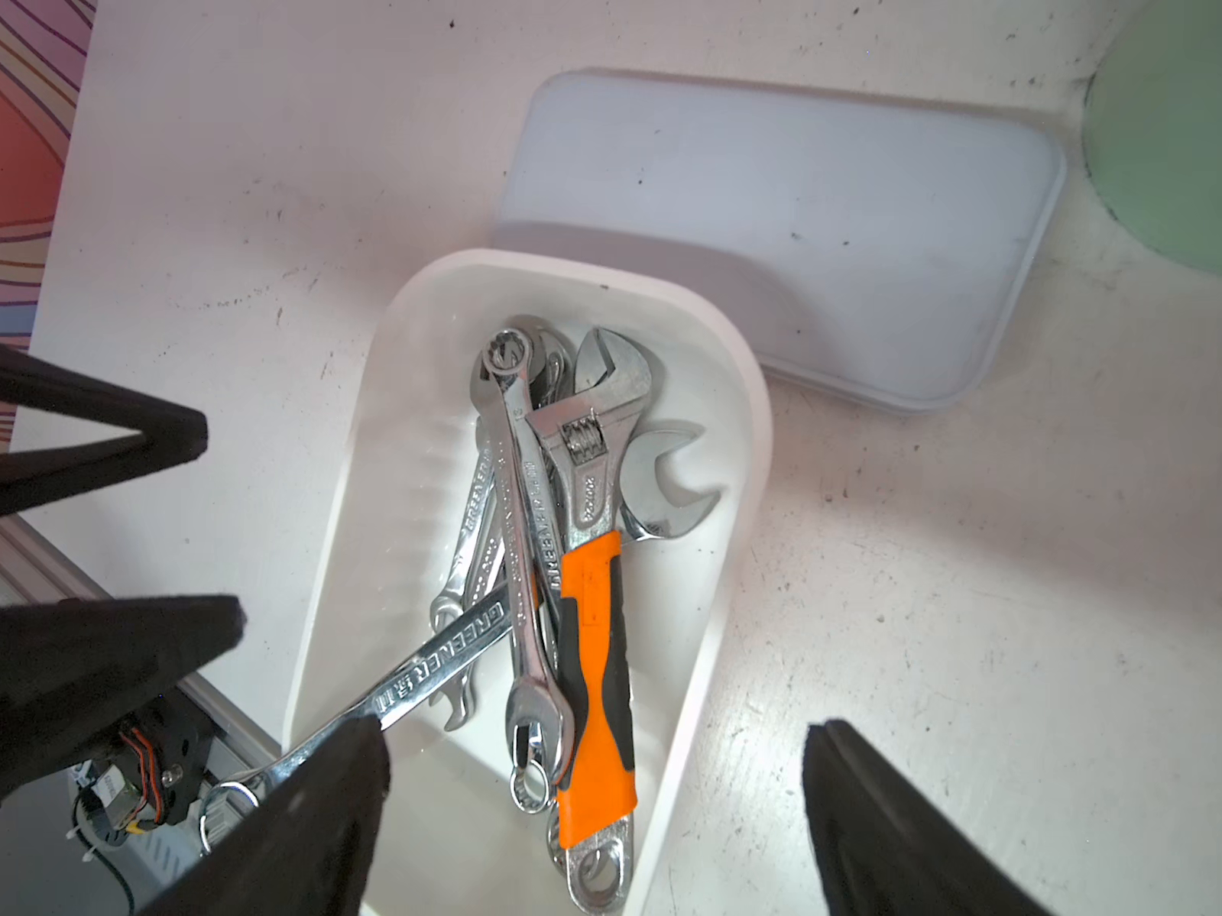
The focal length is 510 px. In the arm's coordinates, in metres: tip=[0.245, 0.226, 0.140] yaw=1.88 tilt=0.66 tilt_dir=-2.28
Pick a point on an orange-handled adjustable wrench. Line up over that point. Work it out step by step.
Orange-handled adjustable wrench: at (594, 594)
Spot straight below the gripper: (700, 650)
Gap right in the picture ≈ -0.048 m
Gap up in the picture ≈ 0.009 m
Picture right, in the arm's axes = (cos(yaw), sin(yaw)) = (cos(1.88), sin(1.88)) = (-0.304, 0.953)
Picture up, in the arm's axes = (-sin(yaw), cos(yaw)) = (-0.953, -0.304)
Move = gap right * picture right + gap up * picture up = -0.048 * (-0.304, 0.953) + 0.009 * (-0.953, -0.304) = (0.006, -0.048) m
Goal = tip + move = (0.245, 0.226) + (0.006, -0.048) = (0.251, 0.178) m
Length of the move = sqrt(0.006^2 + (-0.048)^2) = 0.048 m
Lined up before the move (within 0.02 m)? 0.048 >= 0.02, so no
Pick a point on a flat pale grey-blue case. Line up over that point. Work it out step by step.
Flat pale grey-blue case: at (769, 237)
Spot straight below the gripper: (700, 650)
Gap right in the picture ≈ 0.020 m
Gap up in the picture ≈ 0.136 m
Picture right, in the arm's axes = (cos(yaw), sin(yaw)) = (cos(1.88), sin(1.88)) = (-0.304, 0.953)
Picture up, in the arm's axes = (-sin(yaw), cos(yaw)) = (-0.953, -0.304)
Move = gap right * picture right + gap up * picture up = 0.020 * (-0.304, 0.953) + 0.136 * (-0.953, -0.304) = (-0.136, -0.022) m
Goal = tip + move = (0.245, 0.226) + (-0.136, -0.022) = (0.109, 0.204) m
Length of the move = sqrt((-0.136)^2 + (-0.022)^2) = 0.138 m
Lined up before the move (within 0.02 m)? 0.138 >= 0.02, so no
